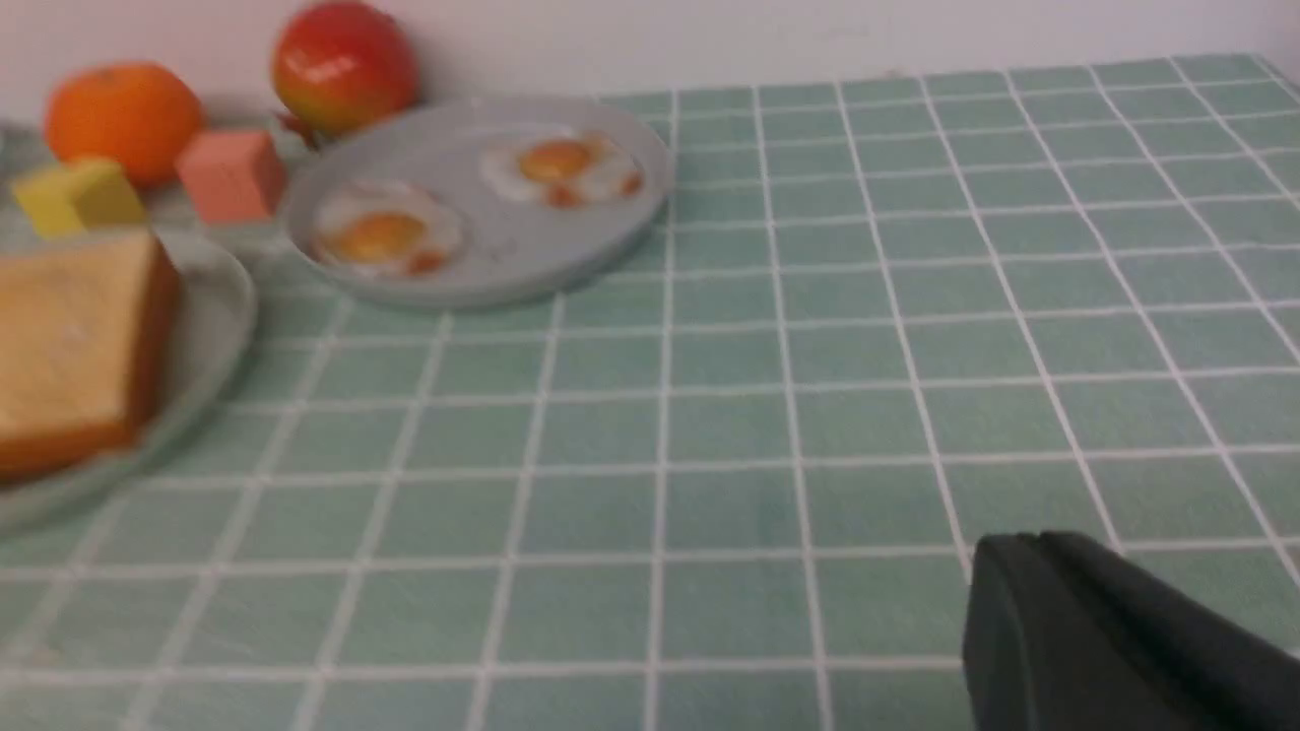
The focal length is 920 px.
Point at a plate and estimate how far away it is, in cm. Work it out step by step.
Pixel: (539, 247)
Opposite edges: (280, 216), (670, 189)
Size in the image = √((670 − 280)² + (216 − 189)²) = 391 px
Real size ≈ 18.8 cm
Distance = focal length × real size / size in the image = 920 × 18.8 / 391 = 44.2 cm
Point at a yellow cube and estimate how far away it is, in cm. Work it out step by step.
Pixel: (74, 196)
Opposite edges: (72, 163), (84, 231)
Size in the image = √((84 − 72)² + (231 − 163)²) = 69 px
Real size ≈ 3.6 cm
Distance = focal length × real size / size in the image = 920 × 3.6 / 69 = 48.0 cm
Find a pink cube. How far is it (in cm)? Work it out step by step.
Pixel: (228, 165)
Opposite edges: (231, 130), (231, 222)
Size in the image = 222 − 130 = 92 px
Real size ≈ 4.7 cm
Distance = focal length × real size / size in the image = 920 × 4.7 / 92 = 47.0 cm
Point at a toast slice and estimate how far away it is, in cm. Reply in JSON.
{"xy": [87, 295], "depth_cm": 35.4}
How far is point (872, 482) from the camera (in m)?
0.315
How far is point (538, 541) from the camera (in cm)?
30.4
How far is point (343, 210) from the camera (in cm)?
46.0
